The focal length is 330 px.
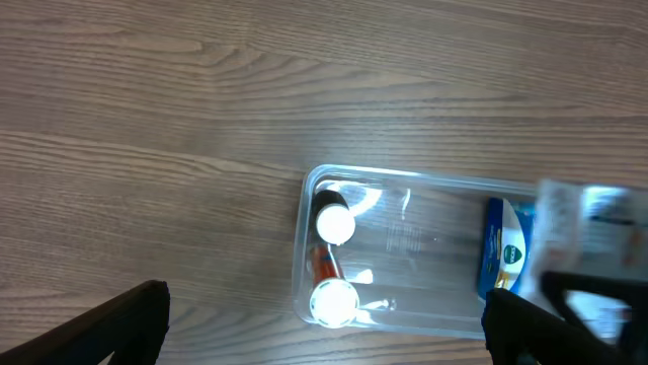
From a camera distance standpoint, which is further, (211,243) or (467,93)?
(467,93)

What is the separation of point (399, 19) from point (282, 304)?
1.126ft

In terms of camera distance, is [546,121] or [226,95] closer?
[226,95]

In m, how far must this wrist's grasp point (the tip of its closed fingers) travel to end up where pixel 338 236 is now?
0.152

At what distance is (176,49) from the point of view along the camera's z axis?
1.153 ft

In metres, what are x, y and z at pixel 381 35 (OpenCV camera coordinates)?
(0.062, -0.166, 0.369)

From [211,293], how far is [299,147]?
0.184 m

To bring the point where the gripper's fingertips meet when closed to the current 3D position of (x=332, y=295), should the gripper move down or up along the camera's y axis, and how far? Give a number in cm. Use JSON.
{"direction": "down", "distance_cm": 2.7}

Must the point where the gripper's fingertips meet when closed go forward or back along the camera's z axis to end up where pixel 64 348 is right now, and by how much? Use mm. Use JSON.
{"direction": "back", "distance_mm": 36}

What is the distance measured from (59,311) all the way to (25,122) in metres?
0.201

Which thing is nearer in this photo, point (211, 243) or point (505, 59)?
point (211, 243)

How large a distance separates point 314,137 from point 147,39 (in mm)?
207

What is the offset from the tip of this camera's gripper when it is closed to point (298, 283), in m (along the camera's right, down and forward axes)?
(-0.029, 0.075, 0.265)

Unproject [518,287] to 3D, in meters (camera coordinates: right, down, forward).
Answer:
(0.193, 0.103, 0.325)

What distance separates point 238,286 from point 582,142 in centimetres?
43.2

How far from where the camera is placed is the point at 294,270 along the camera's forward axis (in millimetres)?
360

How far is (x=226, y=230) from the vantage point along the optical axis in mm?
355

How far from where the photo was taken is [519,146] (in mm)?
381

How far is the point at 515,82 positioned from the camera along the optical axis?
0.381 metres

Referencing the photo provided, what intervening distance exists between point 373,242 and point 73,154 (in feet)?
1.094

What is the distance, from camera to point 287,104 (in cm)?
36.0

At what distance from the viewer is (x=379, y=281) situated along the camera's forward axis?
1.206 feet

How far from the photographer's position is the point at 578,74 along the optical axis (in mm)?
387

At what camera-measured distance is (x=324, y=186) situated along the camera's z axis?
363 millimetres

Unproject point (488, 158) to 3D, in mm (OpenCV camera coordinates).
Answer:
(188, -29, 378)
